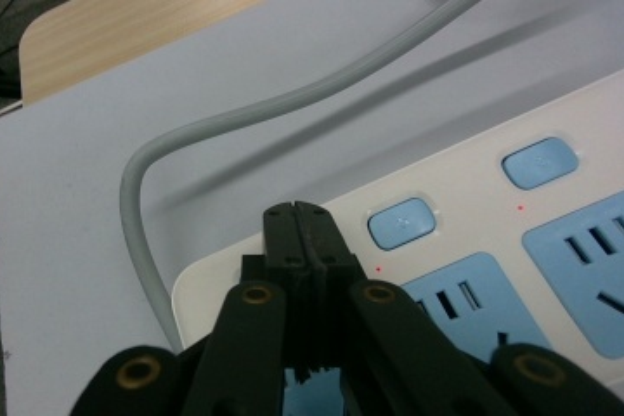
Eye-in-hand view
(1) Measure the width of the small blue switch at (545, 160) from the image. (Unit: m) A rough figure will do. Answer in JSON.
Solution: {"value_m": 0.01}
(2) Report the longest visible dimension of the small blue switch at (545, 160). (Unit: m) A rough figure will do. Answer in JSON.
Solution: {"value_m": 0.02}
